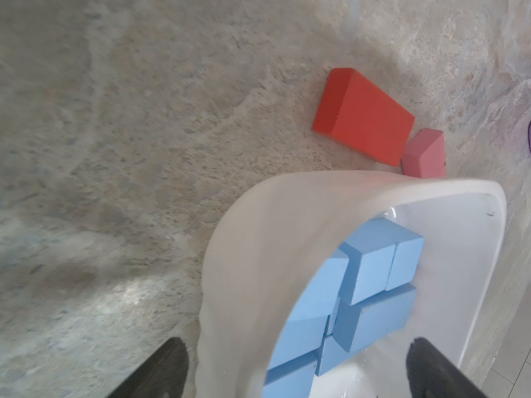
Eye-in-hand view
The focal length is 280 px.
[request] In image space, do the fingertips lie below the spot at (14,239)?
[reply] yes
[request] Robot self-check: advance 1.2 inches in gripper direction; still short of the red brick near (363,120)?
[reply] yes
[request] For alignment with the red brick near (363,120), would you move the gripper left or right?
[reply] right
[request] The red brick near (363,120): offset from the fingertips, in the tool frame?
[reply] right: 1.2 inches, up: 2.2 inches, forward: 2.8 inches
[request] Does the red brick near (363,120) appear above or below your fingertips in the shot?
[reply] above
